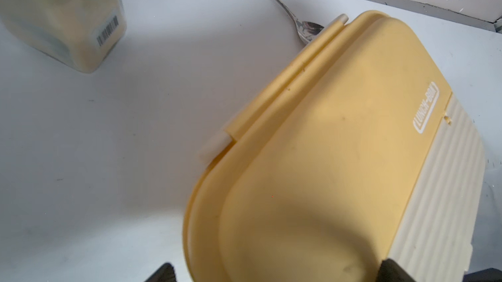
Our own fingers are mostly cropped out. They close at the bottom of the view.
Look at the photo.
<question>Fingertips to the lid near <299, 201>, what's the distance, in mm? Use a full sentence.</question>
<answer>The straight-line distance between the gripper tips and the lid near <299, 201> is 34 mm.</answer>
